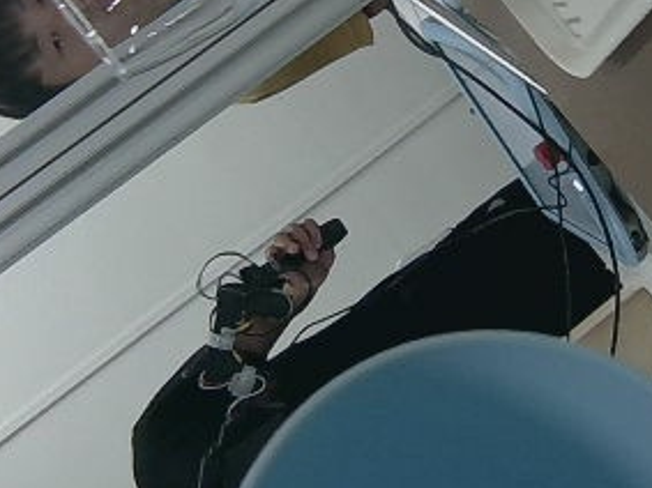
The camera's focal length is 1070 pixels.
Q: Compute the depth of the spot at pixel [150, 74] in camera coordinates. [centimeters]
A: Approx. 64.8 cm.
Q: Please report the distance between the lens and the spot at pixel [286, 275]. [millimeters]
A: Approx. 1417 mm.
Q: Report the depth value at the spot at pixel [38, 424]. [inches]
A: Approx. 98.4 in.
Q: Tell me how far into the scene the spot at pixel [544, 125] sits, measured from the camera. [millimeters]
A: Approx. 1010 mm.
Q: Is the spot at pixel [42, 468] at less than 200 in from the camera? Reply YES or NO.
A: YES.
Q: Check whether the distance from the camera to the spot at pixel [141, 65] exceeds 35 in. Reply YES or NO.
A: NO.
